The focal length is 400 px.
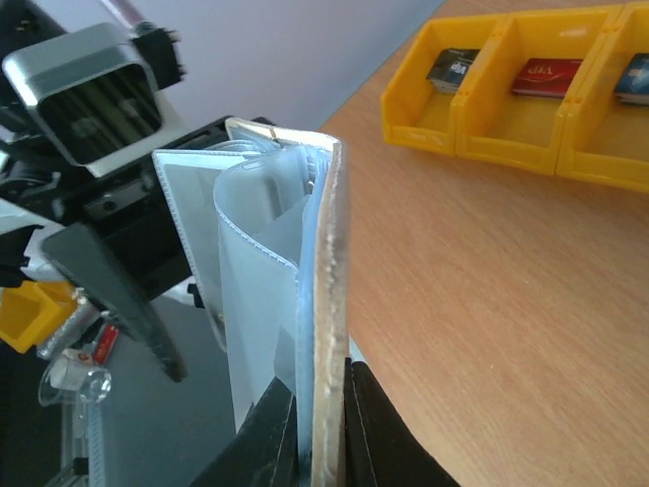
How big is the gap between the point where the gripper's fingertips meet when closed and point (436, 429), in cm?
37.8

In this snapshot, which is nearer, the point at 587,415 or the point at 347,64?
the point at 587,415

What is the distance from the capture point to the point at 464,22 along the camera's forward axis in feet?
1.721

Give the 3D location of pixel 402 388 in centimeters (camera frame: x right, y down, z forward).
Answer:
(9.2, 16.8, 45.3)

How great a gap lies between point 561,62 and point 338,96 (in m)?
0.408

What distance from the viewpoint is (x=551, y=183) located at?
1.482 feet

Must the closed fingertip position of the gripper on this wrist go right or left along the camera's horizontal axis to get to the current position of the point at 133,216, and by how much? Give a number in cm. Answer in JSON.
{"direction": "left", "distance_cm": 9.5}

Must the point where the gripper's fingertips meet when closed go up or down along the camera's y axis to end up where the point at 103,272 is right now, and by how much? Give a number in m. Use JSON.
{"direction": "up", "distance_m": 0.021}

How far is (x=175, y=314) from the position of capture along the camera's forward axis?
74.2 centimetres

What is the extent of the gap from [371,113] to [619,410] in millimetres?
517

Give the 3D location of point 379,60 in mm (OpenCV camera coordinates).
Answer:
(114, -353, 779)

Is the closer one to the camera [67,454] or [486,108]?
[486,108]

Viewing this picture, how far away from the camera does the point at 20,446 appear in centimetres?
86.8

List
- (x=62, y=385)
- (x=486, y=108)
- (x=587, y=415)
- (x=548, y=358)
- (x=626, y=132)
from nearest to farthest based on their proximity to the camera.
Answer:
(x=587, y=415) < (x=548, y=358) < (x=626, y=132) < (x=486, y=108) < (x=62, y=385)

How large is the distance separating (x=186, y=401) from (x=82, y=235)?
0.546 metres

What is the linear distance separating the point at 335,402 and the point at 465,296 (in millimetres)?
417

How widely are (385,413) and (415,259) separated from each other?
45.8 cm

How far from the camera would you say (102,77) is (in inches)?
5.21

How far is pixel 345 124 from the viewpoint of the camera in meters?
0.697

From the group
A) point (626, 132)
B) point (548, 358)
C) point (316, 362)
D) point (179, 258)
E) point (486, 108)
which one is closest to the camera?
point (316, 362)

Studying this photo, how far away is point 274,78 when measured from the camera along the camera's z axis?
2.332ft

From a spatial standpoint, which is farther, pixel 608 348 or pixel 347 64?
pixel 347 64

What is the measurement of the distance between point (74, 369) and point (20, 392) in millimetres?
363

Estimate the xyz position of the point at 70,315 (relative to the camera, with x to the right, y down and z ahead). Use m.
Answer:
(-0.529, 0.157, 0.832)

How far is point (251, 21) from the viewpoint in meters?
0.634

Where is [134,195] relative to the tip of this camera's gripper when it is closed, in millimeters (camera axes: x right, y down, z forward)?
(-92, -56, 98)

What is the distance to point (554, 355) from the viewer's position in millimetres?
382
